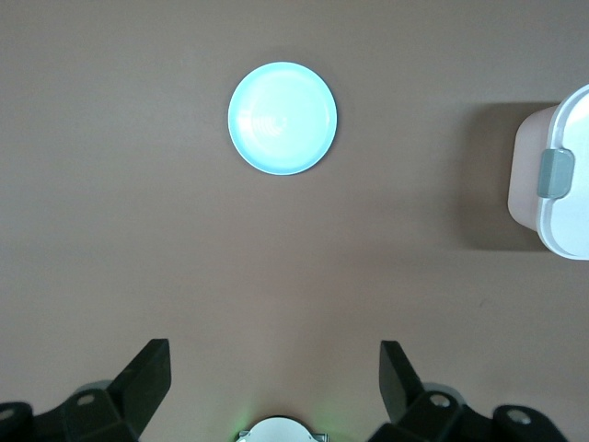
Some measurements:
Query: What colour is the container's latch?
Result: Bluish grey
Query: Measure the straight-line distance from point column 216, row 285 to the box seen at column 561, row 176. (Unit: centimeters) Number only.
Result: 57.8
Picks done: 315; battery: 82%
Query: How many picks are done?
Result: 315 picks
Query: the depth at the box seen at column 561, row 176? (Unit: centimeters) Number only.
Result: 46.8
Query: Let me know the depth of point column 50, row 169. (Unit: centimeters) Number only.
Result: 65.6
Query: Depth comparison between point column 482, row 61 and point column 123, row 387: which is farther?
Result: point column 482, row 61
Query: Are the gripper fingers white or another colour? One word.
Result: Black
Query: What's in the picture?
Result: A pale round dish-like item and a lidded container sit on a plain surface, with two gripper fingers at the bottom.
